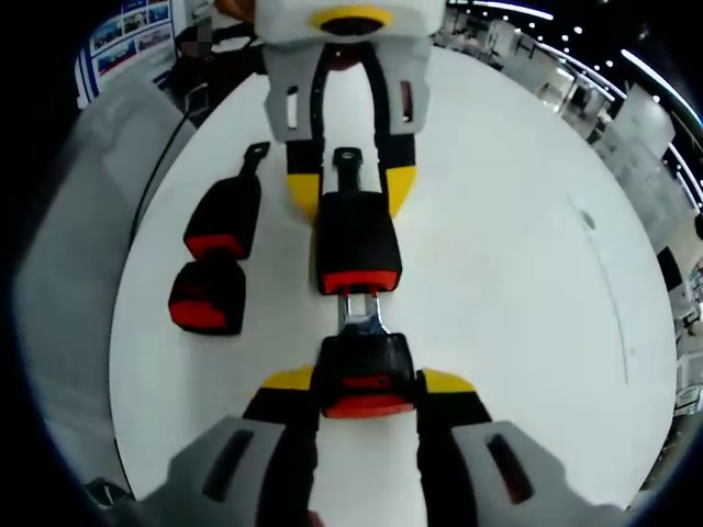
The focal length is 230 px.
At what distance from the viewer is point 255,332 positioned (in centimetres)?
13.9

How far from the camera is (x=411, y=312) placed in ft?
0.497

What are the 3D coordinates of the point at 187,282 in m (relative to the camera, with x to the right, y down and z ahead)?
(-0.108, 0.008, 0.117)

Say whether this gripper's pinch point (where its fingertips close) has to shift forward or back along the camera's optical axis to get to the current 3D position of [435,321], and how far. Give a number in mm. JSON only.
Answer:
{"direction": "forward", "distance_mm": 24}

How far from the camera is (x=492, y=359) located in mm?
138

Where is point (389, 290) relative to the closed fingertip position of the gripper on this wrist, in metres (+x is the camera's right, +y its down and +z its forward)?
(0.015, -0.049, 0.019)

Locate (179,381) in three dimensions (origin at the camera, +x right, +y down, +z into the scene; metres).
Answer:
(-0.130, 0.081, 0.115)

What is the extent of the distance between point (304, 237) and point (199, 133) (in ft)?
0.970

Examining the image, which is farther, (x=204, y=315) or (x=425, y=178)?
(x=425, y=178)

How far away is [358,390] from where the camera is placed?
10.5cm

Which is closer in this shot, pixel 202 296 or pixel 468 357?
pixel 202 296

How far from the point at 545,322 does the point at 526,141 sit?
1.205 feet

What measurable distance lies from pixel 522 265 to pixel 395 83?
180mm

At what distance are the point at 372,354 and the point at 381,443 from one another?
0.061 metres

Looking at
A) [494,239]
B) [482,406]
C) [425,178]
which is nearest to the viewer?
[482,406]

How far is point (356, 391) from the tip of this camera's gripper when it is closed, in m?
0.021

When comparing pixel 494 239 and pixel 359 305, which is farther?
pixel 494 239

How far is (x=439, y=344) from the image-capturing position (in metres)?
0.143

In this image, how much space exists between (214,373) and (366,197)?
0.532 feet

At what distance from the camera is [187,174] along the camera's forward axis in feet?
0.682

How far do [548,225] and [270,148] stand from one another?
336 mm

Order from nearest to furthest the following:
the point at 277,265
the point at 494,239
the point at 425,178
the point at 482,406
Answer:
the point at 482,406 → the point at 277,265 → the point at 494,239 → the point at 425,178

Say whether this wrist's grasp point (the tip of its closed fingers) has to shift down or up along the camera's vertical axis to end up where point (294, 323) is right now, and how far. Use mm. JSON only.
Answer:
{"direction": "up", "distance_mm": 27}

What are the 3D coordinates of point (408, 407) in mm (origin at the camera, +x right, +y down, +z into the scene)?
(26, 74, 107)

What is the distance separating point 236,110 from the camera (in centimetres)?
28.4

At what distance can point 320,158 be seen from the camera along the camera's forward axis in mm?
131

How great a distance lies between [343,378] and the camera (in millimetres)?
108
